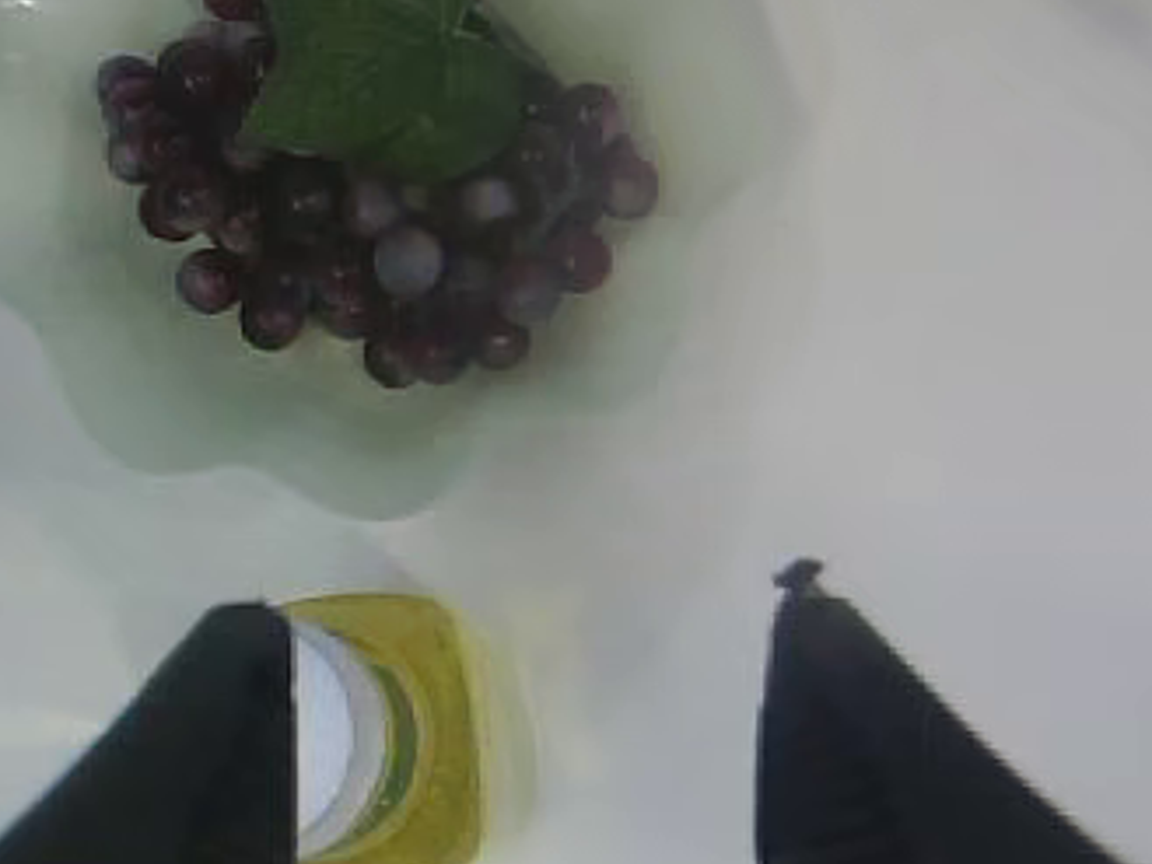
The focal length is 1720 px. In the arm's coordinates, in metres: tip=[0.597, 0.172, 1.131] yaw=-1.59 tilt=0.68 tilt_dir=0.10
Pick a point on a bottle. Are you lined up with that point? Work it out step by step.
Bottle: at (390, 729)
Where the gripper would land if it went straight down: (628, 793)
Offset right in the image ~ -0.038 m
Offset up in the image ~ 0.009 m
Image right, in the arm's axes = (cos(yaw), sin(yaw)) = (cos(-1.59), sin(-1.59)) = (-0.019, -1.000)
Image up, in the arm's axes = (-sin(yaw), cos(yaw)) = (1.000, -0.019)
Move = offset right * image right + offset up * image up = -0.038 * (-0.019, -1.000) + 0.009 * (1.000, -0.019) = (0.010, 0.038) m
New position = tip + move = (0.597, 0.172) + (0.010, 0.038) = (0.607, 0.210) m
Length of the move = sqrt(0.010**2 + 0.038**2) = 0.039 m
Lined up (within 0.02 m)? 0.039 >= 0.02, so no
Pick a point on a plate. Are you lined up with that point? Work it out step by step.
Plate: at (54, 68)
Where the gripper would land if it went straight down: (628, 793)
Offset right in the image ~ -0.166 m
Offset up in the image ~ 0.205 m
Image right, in the arm's axes = (cos(yaw), sin(yaw)) = (cos(-1.59), sin(-1.59)) = (-0.019, -1.000)
Image up, in the arm's axes = (-sin(yaw), cos(yaw)) = (1.000, -0.019)
Move = offset right * image right + offset up * image up = -0.166 * (-0.019, -1.000) + 0.205 * (1.000, -0.019) = (0.208, 0.162) m
New position = tip + move = (0.597, 0.172) + (0.208, 0.162) = (0.805, 0.334) m
Length of the move = sqrt(0.208**2 + 0.162**2) = 0.264 m
Lined up (within 0.02 m)? 0.264 >= 0.02, so no
